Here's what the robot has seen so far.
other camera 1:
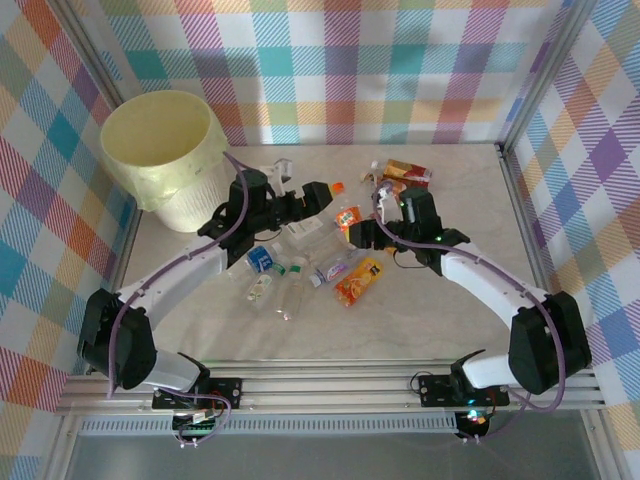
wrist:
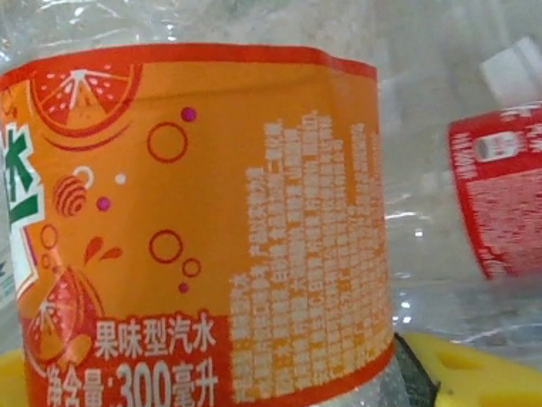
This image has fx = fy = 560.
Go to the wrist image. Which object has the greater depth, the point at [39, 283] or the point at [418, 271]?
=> the point at [418, 271]
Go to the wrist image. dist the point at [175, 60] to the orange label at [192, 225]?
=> 0.018 m
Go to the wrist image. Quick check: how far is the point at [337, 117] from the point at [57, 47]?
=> 0.034 m
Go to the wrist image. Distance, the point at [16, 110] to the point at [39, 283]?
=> 0.020 m
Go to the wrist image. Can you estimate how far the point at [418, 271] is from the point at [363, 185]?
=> 0.195 m
